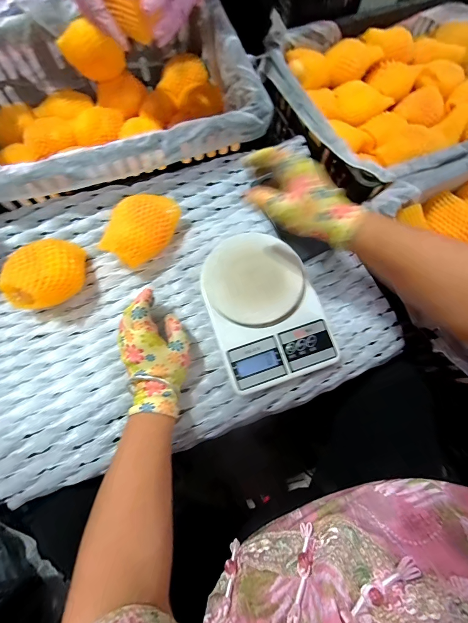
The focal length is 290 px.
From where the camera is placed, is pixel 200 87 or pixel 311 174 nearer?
pixel 311 174

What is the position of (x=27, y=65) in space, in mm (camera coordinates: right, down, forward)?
(-387, -463, 546)

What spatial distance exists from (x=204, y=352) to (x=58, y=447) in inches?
8.28

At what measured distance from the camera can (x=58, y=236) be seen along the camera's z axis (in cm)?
43.9

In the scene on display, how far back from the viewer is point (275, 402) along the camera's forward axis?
0.40 metres

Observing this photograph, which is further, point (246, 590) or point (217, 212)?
point (217, 212)

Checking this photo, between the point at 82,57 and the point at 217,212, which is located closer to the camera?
the point at 217,212

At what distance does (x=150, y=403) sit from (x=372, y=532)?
0.801 ft

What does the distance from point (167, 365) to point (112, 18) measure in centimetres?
51.2

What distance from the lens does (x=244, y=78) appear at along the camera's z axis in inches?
19.06

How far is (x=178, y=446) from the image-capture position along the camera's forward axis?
0.39 metres

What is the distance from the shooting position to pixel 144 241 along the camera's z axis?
39.5 centimetres

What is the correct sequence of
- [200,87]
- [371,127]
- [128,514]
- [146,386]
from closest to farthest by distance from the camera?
[128,514]
[146,386]
[371,127]
[200,87]

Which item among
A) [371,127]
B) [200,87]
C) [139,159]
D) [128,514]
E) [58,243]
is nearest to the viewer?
[128,514]

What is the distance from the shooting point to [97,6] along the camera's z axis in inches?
16.69

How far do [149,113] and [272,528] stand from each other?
2.361 ft

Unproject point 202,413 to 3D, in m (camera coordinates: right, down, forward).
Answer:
(-0.041, 0.135, 0.384)

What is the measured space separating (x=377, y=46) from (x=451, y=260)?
1.720 ft

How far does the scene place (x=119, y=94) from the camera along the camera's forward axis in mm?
608

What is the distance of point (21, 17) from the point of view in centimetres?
49.1

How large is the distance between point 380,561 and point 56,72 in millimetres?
881

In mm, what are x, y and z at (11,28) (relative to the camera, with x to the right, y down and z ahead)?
(-382, -485, 498)

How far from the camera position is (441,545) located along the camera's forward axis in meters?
0.23
